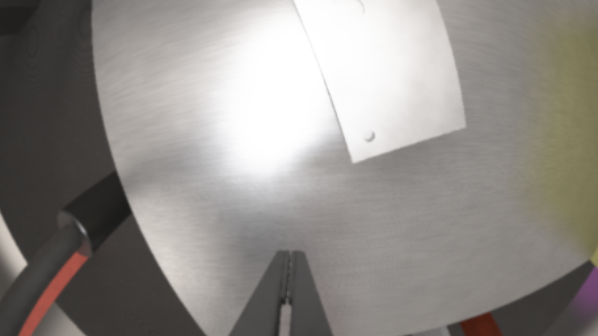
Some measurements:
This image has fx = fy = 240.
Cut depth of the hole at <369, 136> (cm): 1
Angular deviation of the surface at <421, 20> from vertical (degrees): 90
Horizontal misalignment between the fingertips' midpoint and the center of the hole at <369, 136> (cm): 7
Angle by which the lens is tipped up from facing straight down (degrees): 21
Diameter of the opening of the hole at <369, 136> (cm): 1
